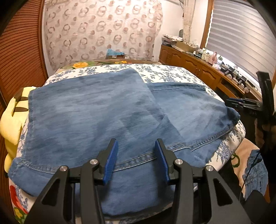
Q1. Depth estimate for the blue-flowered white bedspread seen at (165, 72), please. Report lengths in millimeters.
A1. It's about 416 mm away.

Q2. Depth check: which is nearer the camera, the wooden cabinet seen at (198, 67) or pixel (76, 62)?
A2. the wooden cabinet seen at (198, 67)

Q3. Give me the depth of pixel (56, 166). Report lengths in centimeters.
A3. Approximately 10 cm.

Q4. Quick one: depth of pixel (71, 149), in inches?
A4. The depth is 5 in.

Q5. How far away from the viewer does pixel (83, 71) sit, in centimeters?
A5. Somewhere near 34 cm.

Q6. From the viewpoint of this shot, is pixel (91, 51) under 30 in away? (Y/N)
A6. N

